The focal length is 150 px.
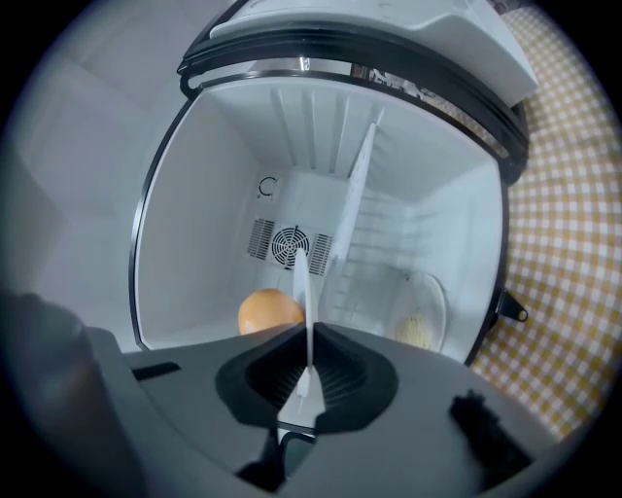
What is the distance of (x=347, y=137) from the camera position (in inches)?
7.10

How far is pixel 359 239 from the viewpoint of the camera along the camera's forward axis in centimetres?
31.3

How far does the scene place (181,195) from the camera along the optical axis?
155 millimetres

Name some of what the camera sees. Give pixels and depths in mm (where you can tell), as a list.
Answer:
- plate (309, 283)
- orange (270, 312): 114 mm

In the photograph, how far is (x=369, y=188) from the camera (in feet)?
0.990

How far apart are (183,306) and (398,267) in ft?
1.410

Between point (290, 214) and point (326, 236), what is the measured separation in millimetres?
92

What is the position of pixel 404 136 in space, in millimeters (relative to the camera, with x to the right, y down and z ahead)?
(118, -144, 142)

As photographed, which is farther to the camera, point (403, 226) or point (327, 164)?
point (403, 226)

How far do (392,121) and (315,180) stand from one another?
0.203m

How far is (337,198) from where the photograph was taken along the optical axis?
30.9 cm

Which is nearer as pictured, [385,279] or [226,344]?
[226,344]

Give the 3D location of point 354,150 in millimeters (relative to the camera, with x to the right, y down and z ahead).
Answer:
(67, -158, 204)

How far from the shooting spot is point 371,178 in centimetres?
26.5

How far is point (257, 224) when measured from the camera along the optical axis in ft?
1.040

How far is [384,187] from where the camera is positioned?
28.1cm

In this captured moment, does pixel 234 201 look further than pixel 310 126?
Yes

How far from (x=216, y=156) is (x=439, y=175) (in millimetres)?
362
